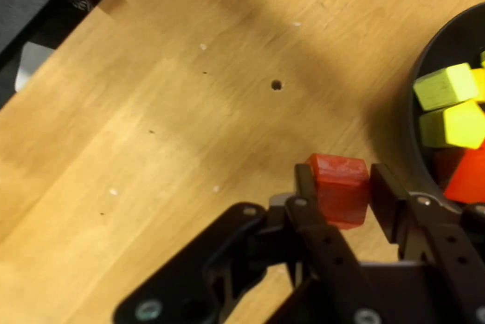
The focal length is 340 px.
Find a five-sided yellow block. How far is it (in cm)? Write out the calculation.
Location: (455, 125)
Edge pixels: (455, 105), (455, 146)
Apparent span = 146 - 105 = 41 px
Actual span ≈ 3.1 cm
Depth = focal length · actual span / apparent span = 340 · 3.1 / 41 = 25.7 cm
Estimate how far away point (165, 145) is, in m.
0.282
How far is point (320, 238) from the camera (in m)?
0.096
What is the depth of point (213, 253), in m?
0.096
